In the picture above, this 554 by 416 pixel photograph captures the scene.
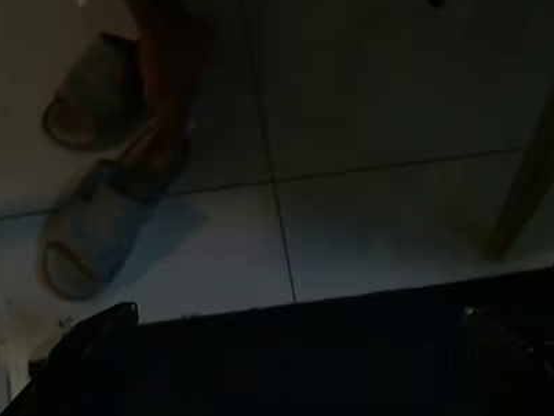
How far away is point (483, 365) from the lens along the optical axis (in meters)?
0.103

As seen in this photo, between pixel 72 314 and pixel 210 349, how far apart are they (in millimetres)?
150

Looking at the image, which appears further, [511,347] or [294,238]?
[294,238]

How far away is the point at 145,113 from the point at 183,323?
25.2cm

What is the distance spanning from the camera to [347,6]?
82.3 cm

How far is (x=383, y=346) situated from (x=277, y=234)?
0.172m

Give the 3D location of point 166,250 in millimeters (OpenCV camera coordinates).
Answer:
(-125, 48, 627)

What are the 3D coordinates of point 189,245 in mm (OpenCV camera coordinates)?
(-99, 43, 632)

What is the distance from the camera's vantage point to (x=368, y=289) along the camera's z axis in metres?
0.630

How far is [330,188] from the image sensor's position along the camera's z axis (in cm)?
68.5

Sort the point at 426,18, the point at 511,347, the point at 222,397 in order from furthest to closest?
the point at 426,18 → the point at 222,397 → the point at 511,347

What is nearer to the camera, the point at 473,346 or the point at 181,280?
the point at 473,346

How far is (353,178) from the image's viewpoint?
694 mm

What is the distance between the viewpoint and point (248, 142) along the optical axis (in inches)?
27.64

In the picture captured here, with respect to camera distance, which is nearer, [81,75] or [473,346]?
[473,346]

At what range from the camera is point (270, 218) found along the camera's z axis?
0.659 metres

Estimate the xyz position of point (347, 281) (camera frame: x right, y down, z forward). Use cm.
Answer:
(8.0, 8.4, 63.3)

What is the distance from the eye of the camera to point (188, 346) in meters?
0.579

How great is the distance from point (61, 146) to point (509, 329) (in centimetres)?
64.7

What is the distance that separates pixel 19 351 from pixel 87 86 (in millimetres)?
307

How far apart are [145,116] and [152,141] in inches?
1.73

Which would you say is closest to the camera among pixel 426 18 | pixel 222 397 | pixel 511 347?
pixel 511 347

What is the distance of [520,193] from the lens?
21.30 inches
